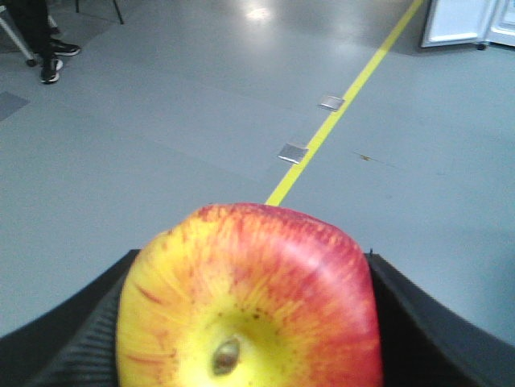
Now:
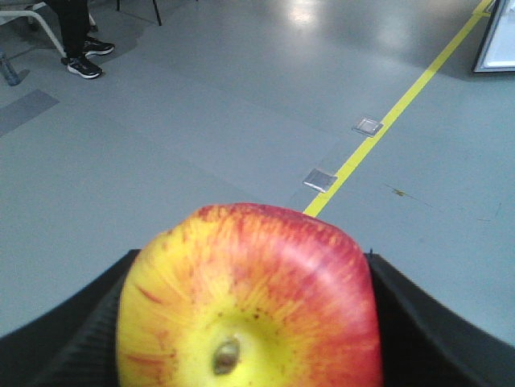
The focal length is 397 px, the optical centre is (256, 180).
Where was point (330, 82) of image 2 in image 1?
[292, 66]
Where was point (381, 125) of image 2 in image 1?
[343, 100]
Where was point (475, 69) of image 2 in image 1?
[422, 45]
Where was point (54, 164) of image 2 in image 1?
[31, 161]
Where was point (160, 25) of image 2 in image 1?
[122, 24]
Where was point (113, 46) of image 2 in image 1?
[78, 48]
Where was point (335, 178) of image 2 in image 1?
[306, 150]
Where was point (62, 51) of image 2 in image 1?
[27, 53]
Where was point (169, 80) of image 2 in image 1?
[137, 74]
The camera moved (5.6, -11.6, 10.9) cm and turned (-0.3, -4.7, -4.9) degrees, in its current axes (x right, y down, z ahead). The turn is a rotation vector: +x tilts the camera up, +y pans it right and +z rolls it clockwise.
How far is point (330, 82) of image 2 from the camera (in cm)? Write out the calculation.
Same point in image 1: (292, 66)
Lens distortion: small
Corrected for the turn = (292, 66) rotated by (0.3, 4.7, 4.9) degrees = (335, 67)
Parallax in y = 67 - 82 = -15 px
Pixels from centre = 67 - 180 = -113 px
Depth = (focal length · move down - pixels from centre · move ahead) / parallax = (397 · (-11.6) - (-113) · 10.9) / (-15) = (-4605.2 - (-1231.7)) / (-15) = -3373.5 / (-15) = 224.9 cm
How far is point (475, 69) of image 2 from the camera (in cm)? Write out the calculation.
Same point in image 1: (422, 45)
Lens distortion: small
Corrected for the turn = (422, 45) rotated by (0.3, 4.7, 4.9) degrees = (474, 54)
Parallax in y = 54 - 69 = -15 px
Pixels from centre = 54 - 180 = -126 px
Depth = (focal length · move down - pixels from centre · move ahead) / parallax = (397 · (-11.6) - (-126) · 10.9) / (-15) = (-4605.2 - (-1373.4)) / (-15) = -3231.8 / (-15) = 215.5 cm
